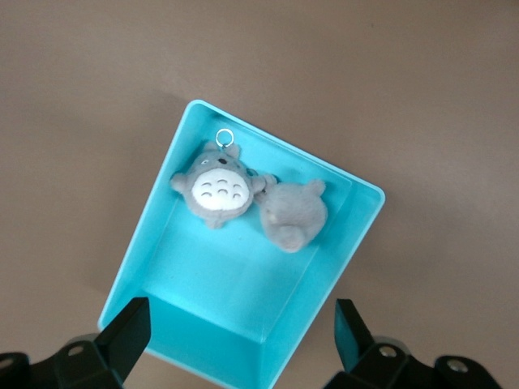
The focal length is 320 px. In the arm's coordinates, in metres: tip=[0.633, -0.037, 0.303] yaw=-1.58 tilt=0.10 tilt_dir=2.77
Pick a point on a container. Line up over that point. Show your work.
Container: at (161, 267)
Spot straight below the gripper: (260, 213)
Gap right in the picture ~ -0.160 m
Gap up in the picture ~ -0.103 m
Picture right, in the arm's axes = (cos(yaw), sin(yaw)) = (cos(-1.58), sin(-1.58)) = (-0.009, -1.000)
Picture up, in the arm's axes = (-sin(yaw), cos(yaw)) = (1.000, -0.009)
Move = gap right * picture right + gap up * picture up = -0.160 * (-0.009, -1.000) + (-0.103) * (1.000, -0.009) = (-0.102, 0.161) m
Target = tip + move = (0.633, -0.037) + (-0.102, 0.161) = (0.531, 0.124) m
Length of the move = sqrt((-0.102)**2 + 0.161**2) = 0.191 m
Lined up to begin with (within 0.02 m)? 0.191 >= 0.02, so no
